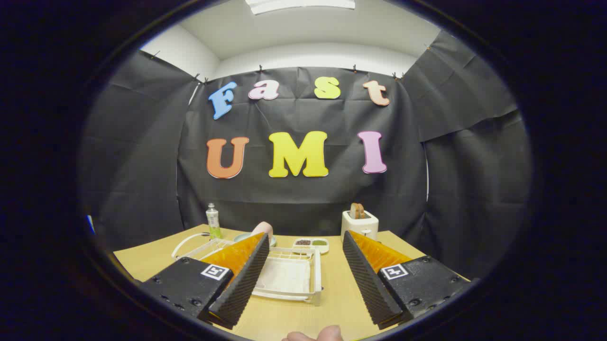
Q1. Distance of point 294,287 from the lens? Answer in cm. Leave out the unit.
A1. 29.6

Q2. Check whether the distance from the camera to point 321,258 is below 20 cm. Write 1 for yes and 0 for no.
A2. 0

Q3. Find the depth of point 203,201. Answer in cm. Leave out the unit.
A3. 81.6

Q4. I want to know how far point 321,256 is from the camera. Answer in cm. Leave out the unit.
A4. 50.9

